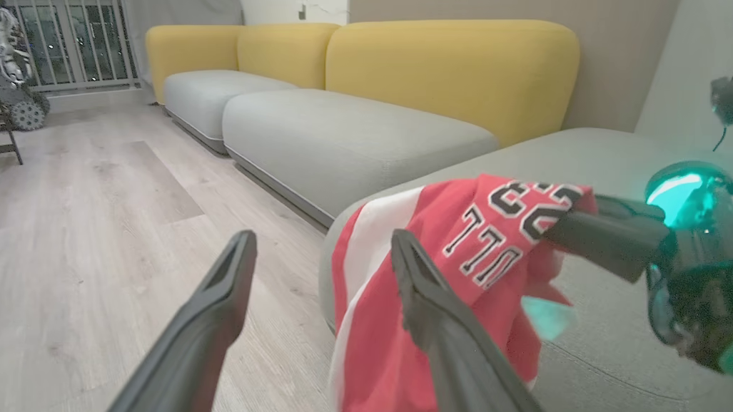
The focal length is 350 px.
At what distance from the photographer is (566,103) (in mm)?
1264

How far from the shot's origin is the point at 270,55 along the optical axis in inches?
91.22

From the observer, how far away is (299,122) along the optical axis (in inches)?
46.58

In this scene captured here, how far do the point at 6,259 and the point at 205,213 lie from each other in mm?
616

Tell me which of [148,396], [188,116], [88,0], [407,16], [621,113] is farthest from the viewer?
[88,0]

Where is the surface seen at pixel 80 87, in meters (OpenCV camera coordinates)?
(-2.714, -1.131, 2.976)

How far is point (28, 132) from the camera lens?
2181 millimetres

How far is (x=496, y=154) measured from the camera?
0.90 metres

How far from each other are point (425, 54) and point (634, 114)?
0.74 meters

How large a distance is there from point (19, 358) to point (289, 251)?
691mm

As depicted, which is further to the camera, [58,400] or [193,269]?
[193,269]

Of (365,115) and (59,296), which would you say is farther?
(365,115)

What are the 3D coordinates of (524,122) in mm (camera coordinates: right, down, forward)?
(518, -276, 1192)

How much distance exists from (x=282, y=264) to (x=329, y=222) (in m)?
0.20

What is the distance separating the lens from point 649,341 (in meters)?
0.38

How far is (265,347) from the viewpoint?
2.485 feet

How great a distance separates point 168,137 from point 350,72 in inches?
51.30

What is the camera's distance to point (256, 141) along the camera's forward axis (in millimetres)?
1403

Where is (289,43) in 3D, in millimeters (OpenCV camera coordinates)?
(-483, -1017, 2116)

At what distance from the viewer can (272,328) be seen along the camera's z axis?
81.1 centimetres

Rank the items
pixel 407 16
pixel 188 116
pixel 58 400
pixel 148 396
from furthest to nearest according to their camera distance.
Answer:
pixel 188 116 > pixel 407 16 > pixel 58 400 > pixel 148 396

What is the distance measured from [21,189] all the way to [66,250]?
719 millimetres
